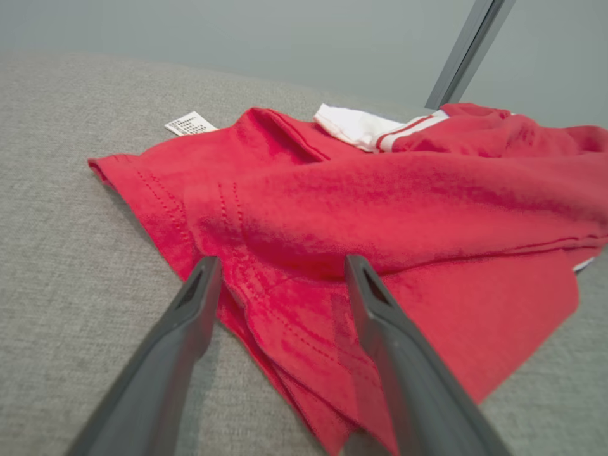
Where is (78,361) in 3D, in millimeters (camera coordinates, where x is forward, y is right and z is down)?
(96, -72, 43)

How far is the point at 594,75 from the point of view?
57.6 centimetres

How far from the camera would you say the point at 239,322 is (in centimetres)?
11.2

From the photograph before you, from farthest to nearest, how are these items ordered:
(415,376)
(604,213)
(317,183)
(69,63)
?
1. (69,63)
2. (604,213)
3. (317,183)
4. (415,376)

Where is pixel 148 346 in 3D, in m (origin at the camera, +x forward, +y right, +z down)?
(0.068, -0.034, 0.026)

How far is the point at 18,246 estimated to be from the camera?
118 millimetres

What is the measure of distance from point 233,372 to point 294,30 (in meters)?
0.551

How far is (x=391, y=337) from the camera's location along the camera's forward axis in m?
0.073

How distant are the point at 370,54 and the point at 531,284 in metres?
0.522

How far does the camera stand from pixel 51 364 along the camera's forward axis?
0.308 feet

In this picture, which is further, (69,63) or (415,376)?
(69,63)

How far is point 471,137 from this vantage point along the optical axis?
16.1 cm

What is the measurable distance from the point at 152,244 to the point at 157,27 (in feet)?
1.710

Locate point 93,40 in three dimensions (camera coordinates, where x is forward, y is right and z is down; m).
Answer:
(0.492, -0.354, -0.316)

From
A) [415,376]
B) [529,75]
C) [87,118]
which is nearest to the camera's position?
[415,376]

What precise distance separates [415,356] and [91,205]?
0.145m

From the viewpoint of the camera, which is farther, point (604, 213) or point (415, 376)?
point (604, 213)

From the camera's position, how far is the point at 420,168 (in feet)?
0.416

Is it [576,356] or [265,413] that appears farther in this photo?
[576,356]

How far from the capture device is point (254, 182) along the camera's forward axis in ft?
0.382

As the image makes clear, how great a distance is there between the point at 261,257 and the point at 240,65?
1.726ft

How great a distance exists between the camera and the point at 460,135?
0.163 meters

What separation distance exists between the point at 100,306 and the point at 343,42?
1.829ft
